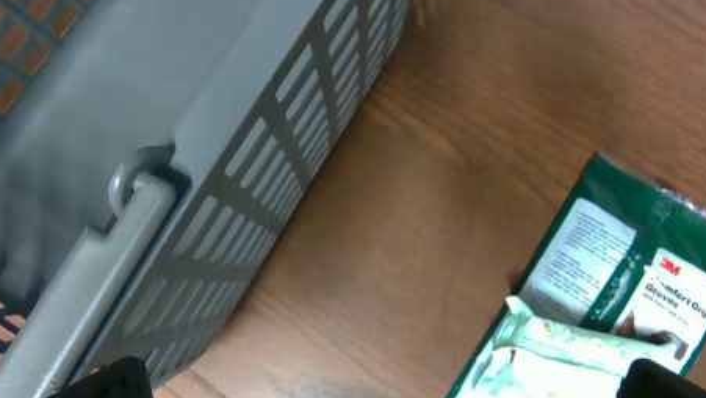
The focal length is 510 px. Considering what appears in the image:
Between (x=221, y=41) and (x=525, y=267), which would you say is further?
(x=221, y=41)

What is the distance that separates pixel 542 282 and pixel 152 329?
277mm

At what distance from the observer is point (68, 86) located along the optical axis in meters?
0.43

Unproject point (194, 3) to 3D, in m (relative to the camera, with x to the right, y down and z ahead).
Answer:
(-0.132, -0.163, 0.434)

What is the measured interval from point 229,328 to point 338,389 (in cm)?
9.6

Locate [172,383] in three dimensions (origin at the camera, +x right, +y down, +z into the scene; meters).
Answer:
(-0.136, 0.140, 0.390)

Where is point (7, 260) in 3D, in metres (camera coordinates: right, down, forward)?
(-0.266, 0.048, 0.401)

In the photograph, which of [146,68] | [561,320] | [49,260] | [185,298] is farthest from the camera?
[146,68]

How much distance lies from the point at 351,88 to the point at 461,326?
0.20m

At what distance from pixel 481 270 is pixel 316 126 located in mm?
183

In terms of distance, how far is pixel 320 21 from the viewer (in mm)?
153

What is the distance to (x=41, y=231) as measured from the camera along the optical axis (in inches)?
15.89

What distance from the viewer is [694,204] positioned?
38.3 cm

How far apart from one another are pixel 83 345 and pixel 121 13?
0.38m

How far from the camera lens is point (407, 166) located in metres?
0.41

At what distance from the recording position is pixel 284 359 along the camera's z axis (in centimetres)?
38.7

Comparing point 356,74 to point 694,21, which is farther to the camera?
point 694,21

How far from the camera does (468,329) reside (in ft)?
1.25

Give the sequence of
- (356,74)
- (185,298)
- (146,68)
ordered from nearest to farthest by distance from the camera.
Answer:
(185,298) < (356,74) < (146,68)

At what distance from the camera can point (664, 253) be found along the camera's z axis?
1.207 ft

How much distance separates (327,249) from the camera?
40.2 centimetres

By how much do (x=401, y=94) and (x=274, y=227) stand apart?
6.47 inches
